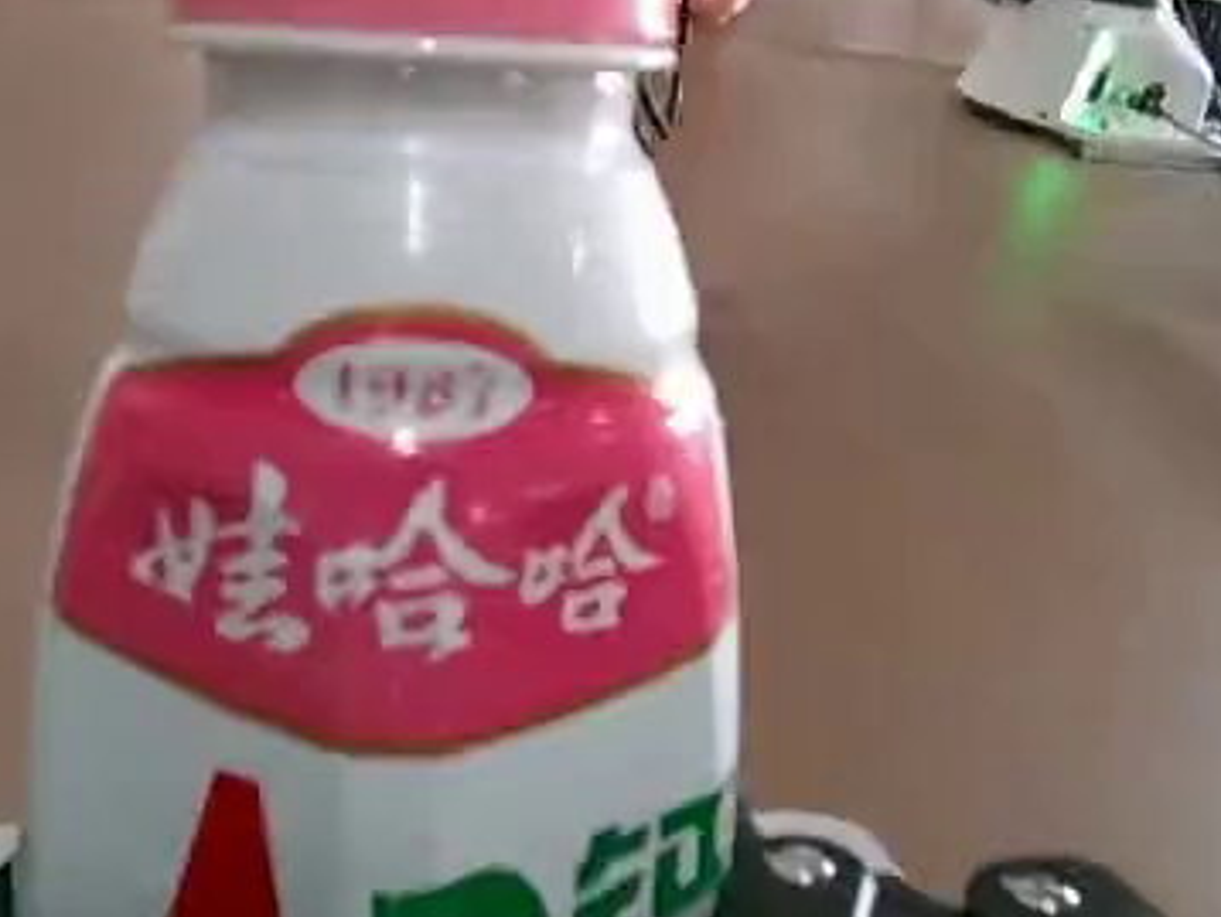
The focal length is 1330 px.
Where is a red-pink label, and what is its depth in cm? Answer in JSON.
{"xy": [400, 536], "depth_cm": 8.5}
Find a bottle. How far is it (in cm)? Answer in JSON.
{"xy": [376, 816], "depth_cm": 8.5}
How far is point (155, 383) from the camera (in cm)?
9.0
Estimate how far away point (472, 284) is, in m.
0.09
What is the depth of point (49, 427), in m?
0.46
